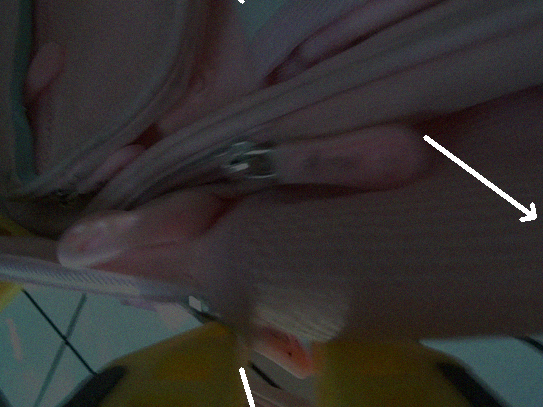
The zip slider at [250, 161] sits 5.0 cm from the gripper's fingertips.
